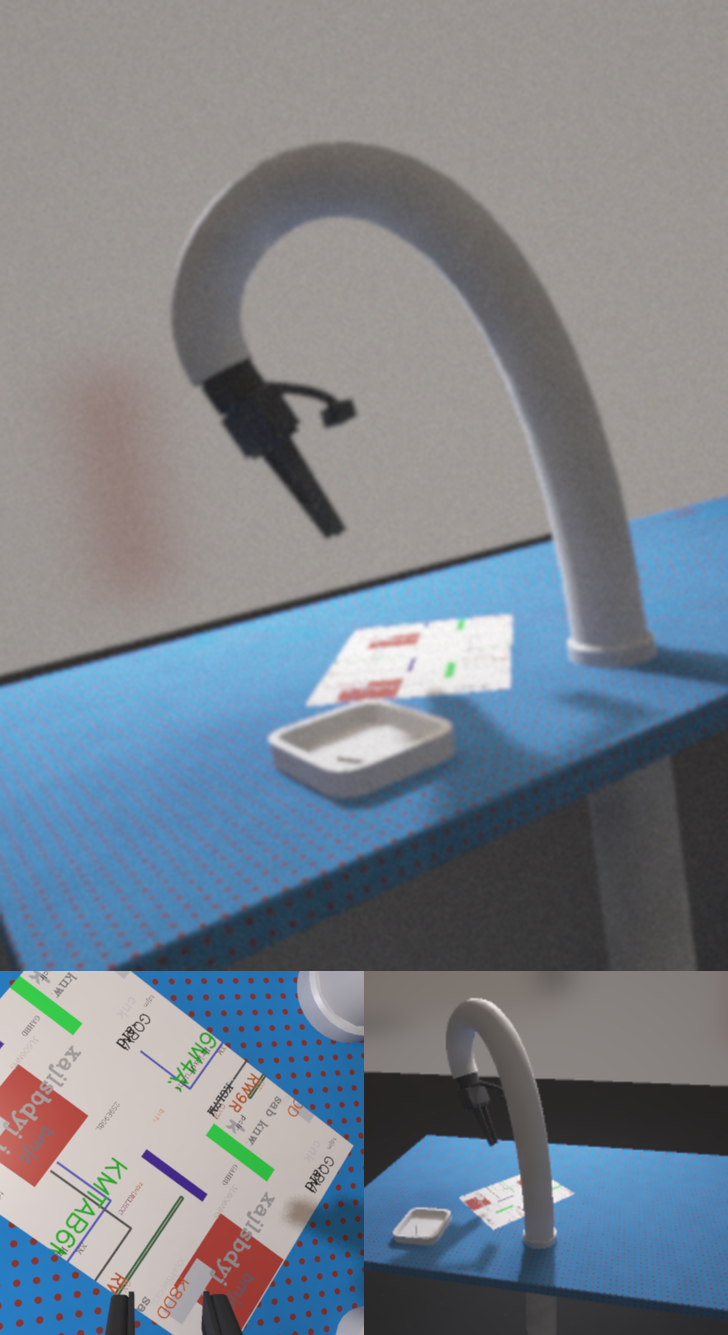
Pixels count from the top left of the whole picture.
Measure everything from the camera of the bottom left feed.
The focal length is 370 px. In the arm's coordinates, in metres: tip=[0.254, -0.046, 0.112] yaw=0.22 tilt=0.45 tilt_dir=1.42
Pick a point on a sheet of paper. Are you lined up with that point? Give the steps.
Sheet of paper: pixel (126, 1142)
Spot straight below the gripper: (114, 1240)
Gap right in the picture ≈ 0.009 m
Gap up in the picture ≈ 0.073 m
Picture right, in the arm's axes = (cos(yaw), sin(yaw)) = (cos(0.22), sin(0.22)) = (0.976, 0.218)
Picture up, in the arm's axes = (-sin(yaw), cos(yaw)) = (-0.218, 0.976)
Move = gap right × picture right + gap up × picture up = 0.009 × (0.976, 0.218) + 0.073 × (-0.218, 0.976) = (-0.007, 0.073) m
Goal = tip + move = (0.254, -0.046) + (-0.007, 0.073) = (0.247, 0.027) m
Distance to move = √((-0.007)² + 0.073²) = 0.073 m
Lined up (within 0.02 m)? 0.073 ≥ 0.02, so no
